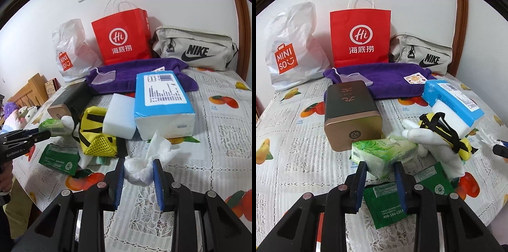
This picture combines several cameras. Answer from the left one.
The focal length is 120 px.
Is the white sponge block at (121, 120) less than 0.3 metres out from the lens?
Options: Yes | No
Yes
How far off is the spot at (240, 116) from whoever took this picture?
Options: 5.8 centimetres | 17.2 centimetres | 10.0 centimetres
17.2 centimetres
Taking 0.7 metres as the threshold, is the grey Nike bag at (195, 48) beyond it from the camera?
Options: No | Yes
No
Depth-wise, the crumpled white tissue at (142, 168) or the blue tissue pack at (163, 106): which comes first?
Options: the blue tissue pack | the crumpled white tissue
the crumpled white tissue
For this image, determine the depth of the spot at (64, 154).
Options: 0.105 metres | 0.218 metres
0.218 metres
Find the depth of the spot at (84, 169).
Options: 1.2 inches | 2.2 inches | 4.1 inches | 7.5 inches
7.5 inches
